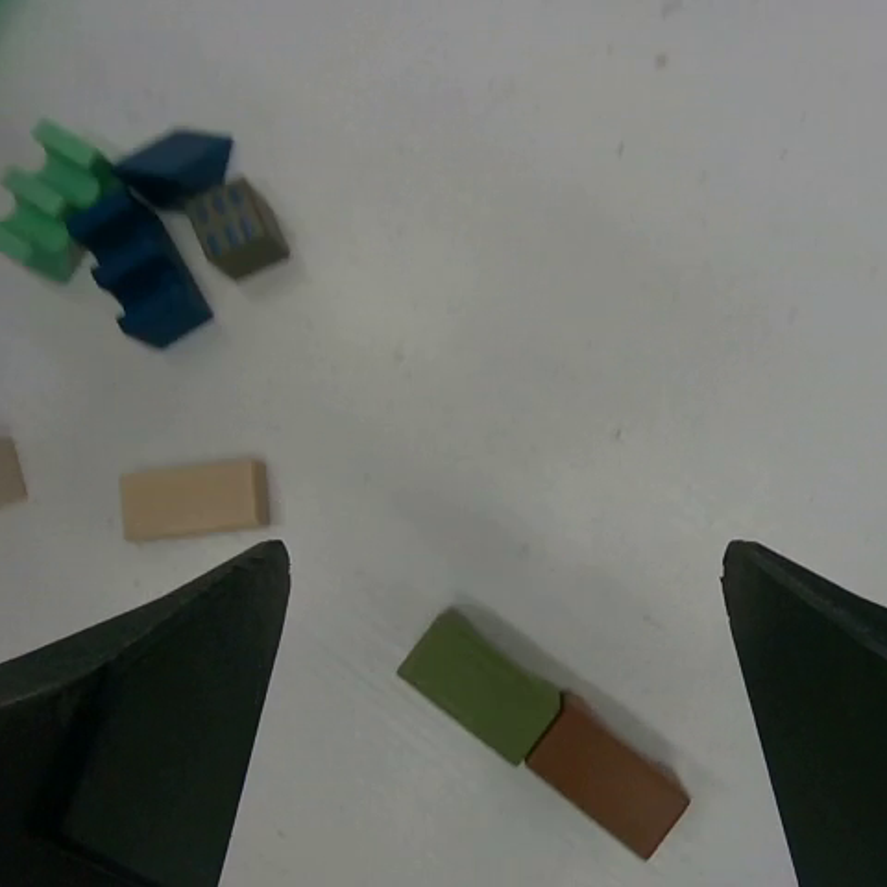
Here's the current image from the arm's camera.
Question: If you slide a card upward over the picture from the bottom, which of the olive bar at (x=479, y=686) or the tan bar at (x=193, y=498) disappears later?
A: the olive bar
B: the tan bar
Answer: B

Question: To switch this shot from landscape to portrait, suppose you rotate it a quarter turn to the left, counterclockwise. Would the olive bar at (x=479, y=686) then sit below or above the tan bar at (x=193, y=498)?
A: above
B: below
Answer: A

Question: If the olive bar at (x=479, y=686) were moved halfway toward the tan bar at (x=193, y=498), would it then be left of the tan bar at (x=193, y=498) in the camera's view?
A: yes
B: no
Answer: B

